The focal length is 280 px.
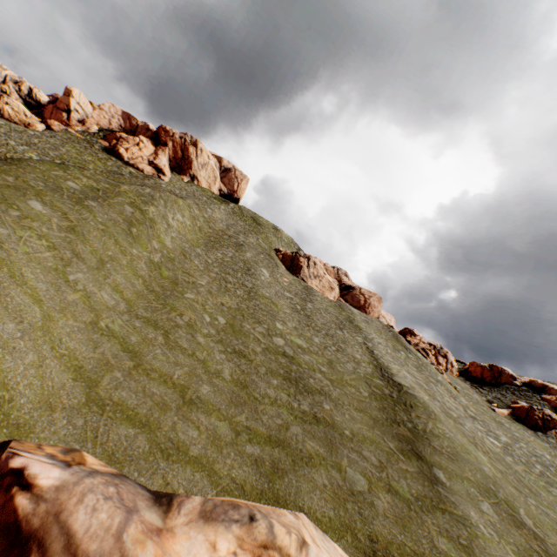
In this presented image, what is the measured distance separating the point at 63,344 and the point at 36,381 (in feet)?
7.90

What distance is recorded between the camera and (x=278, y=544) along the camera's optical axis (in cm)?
734

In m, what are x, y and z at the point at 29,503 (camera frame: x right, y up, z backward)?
(-4.56, -4.11, -5.09)

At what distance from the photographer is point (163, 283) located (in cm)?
2336

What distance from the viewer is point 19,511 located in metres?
4.98

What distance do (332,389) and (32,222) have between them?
2254cm

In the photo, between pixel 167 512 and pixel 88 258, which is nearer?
pixel 167 512

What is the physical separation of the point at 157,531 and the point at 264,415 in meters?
10.1

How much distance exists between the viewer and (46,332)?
36.9 feet

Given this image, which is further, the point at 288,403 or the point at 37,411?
the point at 288,403

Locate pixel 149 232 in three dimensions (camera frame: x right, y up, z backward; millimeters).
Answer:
(-12464, 4407, -26859)

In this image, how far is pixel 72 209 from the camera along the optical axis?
795 inches

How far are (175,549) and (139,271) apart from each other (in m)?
18.9

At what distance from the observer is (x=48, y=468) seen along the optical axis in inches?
225

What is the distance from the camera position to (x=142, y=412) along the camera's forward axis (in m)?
11.9

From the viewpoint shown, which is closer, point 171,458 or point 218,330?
point 171,458

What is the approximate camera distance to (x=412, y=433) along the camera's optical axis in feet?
65.8

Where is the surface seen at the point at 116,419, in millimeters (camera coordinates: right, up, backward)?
(-6343, -5526, -10883)

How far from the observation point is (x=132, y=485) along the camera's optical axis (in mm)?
7086

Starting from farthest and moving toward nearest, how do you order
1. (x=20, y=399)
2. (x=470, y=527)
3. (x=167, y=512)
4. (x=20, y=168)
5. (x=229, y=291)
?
(x=229, y=291)
(x=20, y=168)
(x=470, y=527)
(x=20, y=399)
(x=167, y=512)

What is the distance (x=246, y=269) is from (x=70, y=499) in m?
33.5

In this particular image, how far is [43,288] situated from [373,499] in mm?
18374

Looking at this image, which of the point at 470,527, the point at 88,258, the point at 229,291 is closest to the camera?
the point at 470,527
